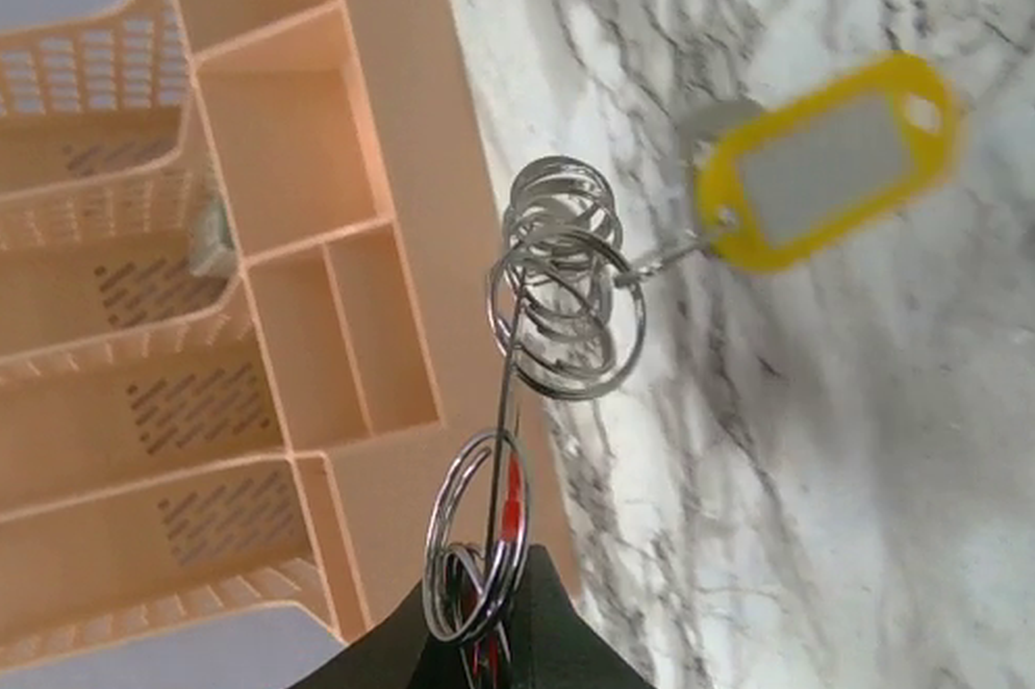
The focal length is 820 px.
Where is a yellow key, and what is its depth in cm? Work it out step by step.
Pixel: (825, 163)
Edge pixels: (798, 101), (859, 224)
Apparent size = sqrt((859 - 798)**2 + (224 - 101)**2) = 137 px
True size ~ 2.0 cm
Distance from the camera = focal length * true size / apparent size = 820 * 2.0 / 137 = 12.0 cm
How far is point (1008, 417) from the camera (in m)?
0.158
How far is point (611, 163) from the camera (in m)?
0.248
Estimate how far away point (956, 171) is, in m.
0.155
